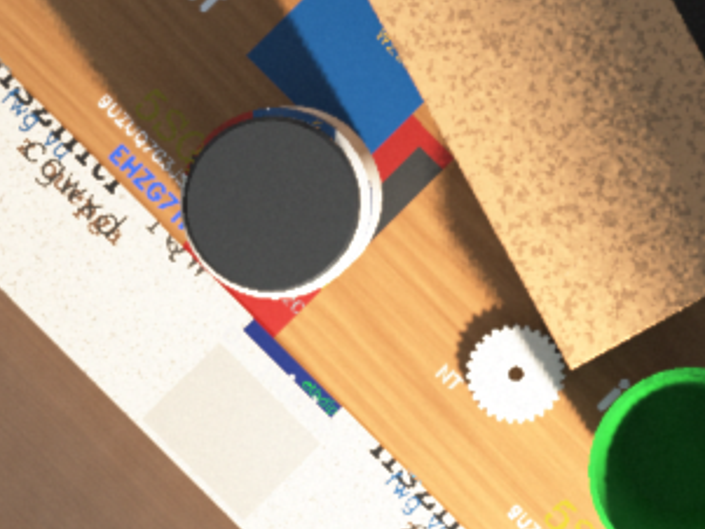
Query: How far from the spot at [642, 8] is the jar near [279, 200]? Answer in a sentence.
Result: From the jar near [279, 200] to the spot at [642, 8] it is 0.17 m.
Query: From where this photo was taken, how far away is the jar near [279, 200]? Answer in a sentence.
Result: Relative to the camera, the jar near [279, 200] sits at a depth of 1.39 m.
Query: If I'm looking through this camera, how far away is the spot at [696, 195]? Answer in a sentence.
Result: The image puts the spot at [696, 195] at a depth of 1.41 m.
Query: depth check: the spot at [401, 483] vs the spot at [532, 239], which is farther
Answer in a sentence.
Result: Between the spot at [401, 483] and the spot at [532, 239], the greater distance from the camera belongs to the spot at [401, 483].
